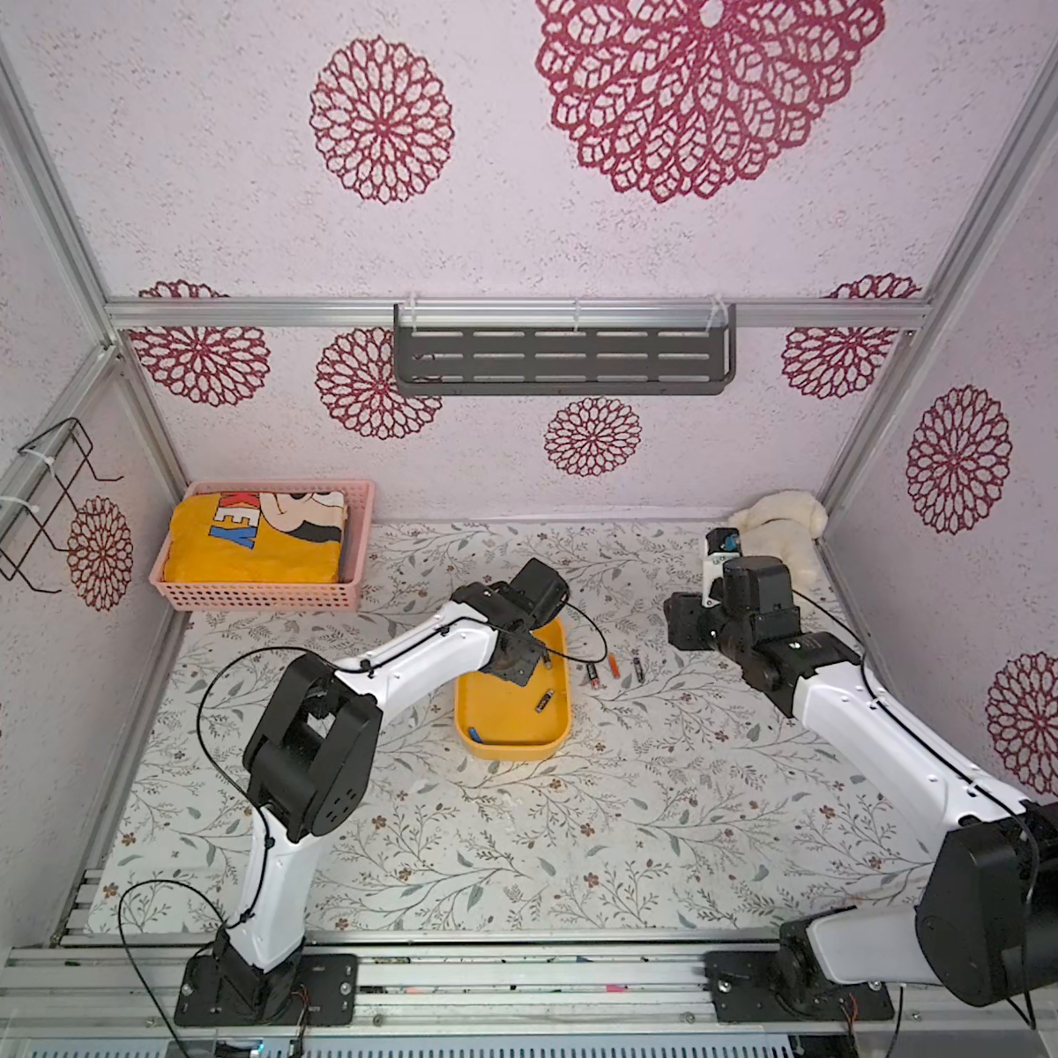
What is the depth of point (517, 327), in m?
0.952
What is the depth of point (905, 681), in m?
1.052
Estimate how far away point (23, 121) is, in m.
0.761
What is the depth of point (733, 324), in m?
0.924
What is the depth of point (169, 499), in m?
1.181
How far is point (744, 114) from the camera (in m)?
0.783
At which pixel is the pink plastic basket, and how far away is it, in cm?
(228, 544), 109.2 cm
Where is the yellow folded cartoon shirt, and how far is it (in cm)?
(297, 536), 112.8 cm
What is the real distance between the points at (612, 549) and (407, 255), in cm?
60.0
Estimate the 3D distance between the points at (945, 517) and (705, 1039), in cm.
78.1
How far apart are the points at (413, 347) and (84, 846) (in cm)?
84.0
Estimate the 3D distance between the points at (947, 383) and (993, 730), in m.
0.490
